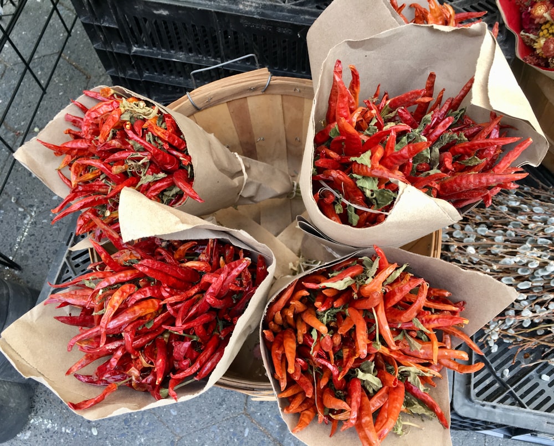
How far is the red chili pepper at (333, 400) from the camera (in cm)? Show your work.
Opposite edges: (324, 389), (349, 410)
Real size ≈ 6.2 cm
Size in pixels = √((349 − 324)² + (410 − 389)²) = 33 px
Focal length ≈ 410 px
Depth = focal length × real size ÷ size in pixels = 410 × 6.2 ÷ 33 = 77.0 cm
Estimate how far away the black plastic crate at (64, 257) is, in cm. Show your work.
Opposite edges: (75, 213), (37, 304)
Real size ≈ 31.0 cm
Size in pixels = √((75 − 37)² + (304 − 213)²) = 99 px
Depth = focal length × real size ÷ size in pixels = 410 × 31.0 ÷ 99 = 128.4 cm
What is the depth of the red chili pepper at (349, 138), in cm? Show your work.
Opposite edges: (343, 117), (353, 156)
Real size ≈ 8.0 cm
Size in pixels = √((353 − 343)² + (156 − 117)²) = 40 px
Depth = focal length × real size ÷ size in pixels = 410 × 8.0 ÷ 40 = 82.0 cm
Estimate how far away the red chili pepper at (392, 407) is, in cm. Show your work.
Opposite edges: (399, 380), (381, 441)
Real size ≈ 11.8 cm
Size in pixels = √((399 − 381)² + (441 − 380)²) = 64 px
Depth = focal length × real size ÷ size in pixels = 410 × 11.8 ÷ 64 = 75.6 cm
